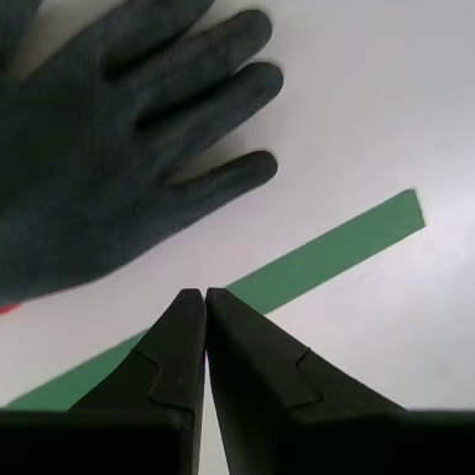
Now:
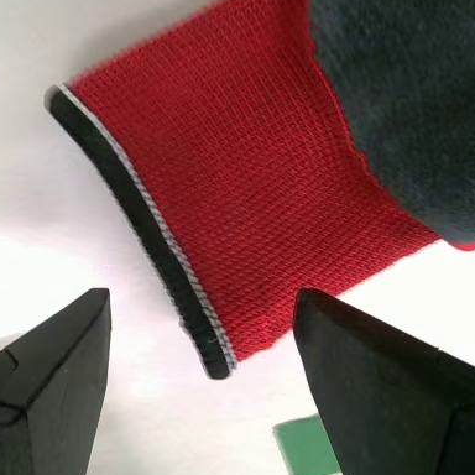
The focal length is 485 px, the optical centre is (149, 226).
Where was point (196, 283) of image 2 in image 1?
out of view
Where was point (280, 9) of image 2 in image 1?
out of view
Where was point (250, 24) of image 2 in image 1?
out of view
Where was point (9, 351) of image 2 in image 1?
on the gripper
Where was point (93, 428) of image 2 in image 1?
on the gripper
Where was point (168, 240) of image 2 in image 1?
out of view
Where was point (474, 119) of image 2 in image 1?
out of view
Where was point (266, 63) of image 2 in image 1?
out of view
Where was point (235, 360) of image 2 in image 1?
out of view
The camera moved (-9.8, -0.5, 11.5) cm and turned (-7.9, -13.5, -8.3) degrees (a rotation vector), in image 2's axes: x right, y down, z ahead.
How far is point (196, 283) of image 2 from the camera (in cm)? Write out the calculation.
Same point in image 1: out of view, so can't triangulate
Depth by eye ≈ 10.9 cm
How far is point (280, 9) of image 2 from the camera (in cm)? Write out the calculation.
Same point in image 1: out of view, so can't triangulate
Depth by eye ≈ 10.6 cm
